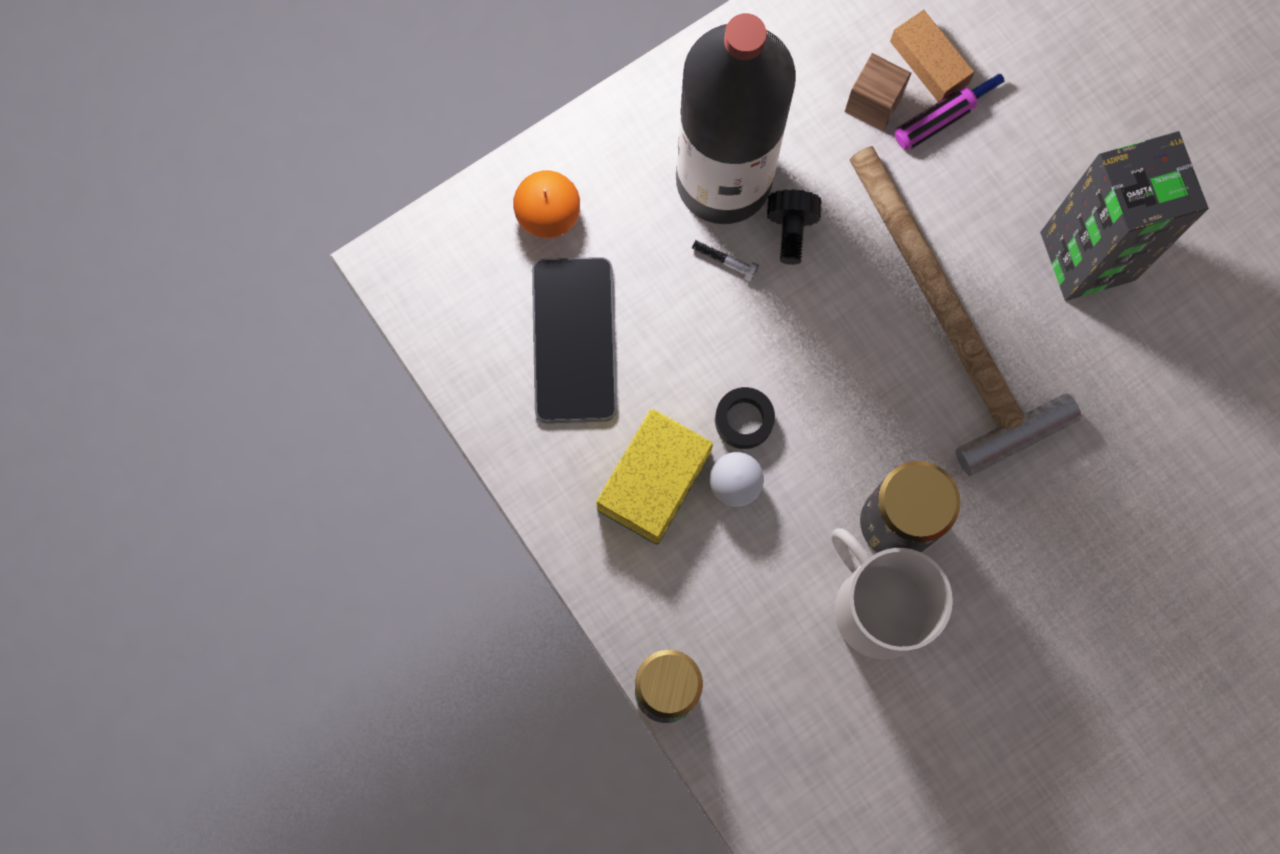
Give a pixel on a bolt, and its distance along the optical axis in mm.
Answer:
(793,219), 1507 mm

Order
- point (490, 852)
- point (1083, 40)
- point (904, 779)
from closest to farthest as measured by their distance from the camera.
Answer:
point (904, 779), point (1083, 40), point (490, 852)

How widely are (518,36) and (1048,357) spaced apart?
127.6cm

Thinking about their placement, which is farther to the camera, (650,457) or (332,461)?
(332,461)

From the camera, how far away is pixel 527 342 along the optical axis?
1518mm

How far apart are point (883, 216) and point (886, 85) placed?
0.12 metres

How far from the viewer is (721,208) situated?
1499 mm

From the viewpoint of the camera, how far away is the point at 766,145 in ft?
4.49

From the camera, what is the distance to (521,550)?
7.853 feet

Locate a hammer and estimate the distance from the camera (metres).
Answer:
(962, 333), 1.495 metres

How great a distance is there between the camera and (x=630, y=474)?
145.4 cm

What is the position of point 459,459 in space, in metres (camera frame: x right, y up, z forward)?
(-0.256, -0.046, 2.419)

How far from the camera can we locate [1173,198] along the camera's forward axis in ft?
4.39

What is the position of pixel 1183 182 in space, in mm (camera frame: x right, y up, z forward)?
(426, 192, 1340)

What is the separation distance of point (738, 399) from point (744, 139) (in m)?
0.25

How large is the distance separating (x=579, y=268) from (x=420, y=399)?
3.131 ft

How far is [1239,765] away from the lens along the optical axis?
1.45 meters

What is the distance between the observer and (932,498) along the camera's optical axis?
1368 millimetres
